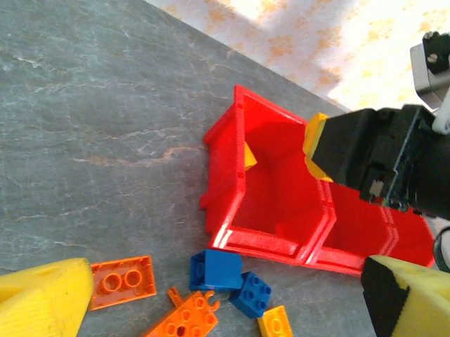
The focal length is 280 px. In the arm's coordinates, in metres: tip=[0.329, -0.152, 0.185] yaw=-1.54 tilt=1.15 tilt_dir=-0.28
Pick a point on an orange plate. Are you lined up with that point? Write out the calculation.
Orange plate: pixel (125, 280)
Spot straight below the gripper: (101, 319)
Gap right in the image ≈ 0.007 m
Gap up in the image ≈ 0.025 m
Image right, in the arm's axes = (cos(yaw), sin(yaw)) = (cos(-1.54), sin(-1.54)) = (0.031, -1.000)
Image up, in the arm's axes = (-sin(yaw), cos(yaw)) = (1.000, 0.031)
Move = gap right * image right + gap up * image up = 0.007 * (0.031, -1.000) + 0.025 * (1.000, 0.031) = (0.025, -0.006) m
Target = tip + move = (0.329, -0.152) + (0.025, -0.006) = (0.354, -0.158) m
Length of the move = sqrt(0.025^2 + (-0.006)^2) = 0.026 m
Lined up (within 0.02 m)? 0.026 >= 0.02, so no
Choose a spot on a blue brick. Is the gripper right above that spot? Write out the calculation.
Blue brick: pixel (250, 300)
Spot straight below the gripper: (101, 319)
Gap right in the image ≈ 0.127 m
Gap up in the image ≈ 0.022 m
Image right, in the arm's axes = (cos(yaw), sin(yaw)) = (cos(-1.54), sin(-1.54)) = (0.031, -1.000)
Image up, in the arm's axes = (-sin(yaw), cos(yaw)) = (1.000, 0.031)
Move = gap right * image right + gap up * image up = 0.127 * (0.031, -1.000) + 0.022 * (1.000, 0.031) = (0.026, -0.126) m
Target = tip + move = (0.329, -0.152) + (0.026, -0.126) = (0.355, -0.278) m
Length of the move = sqrt(0.026^2 + (-0.126)^2) = 0.129 m
Lined up (within 0.02 m)? 0.129 >= 0.02, so no
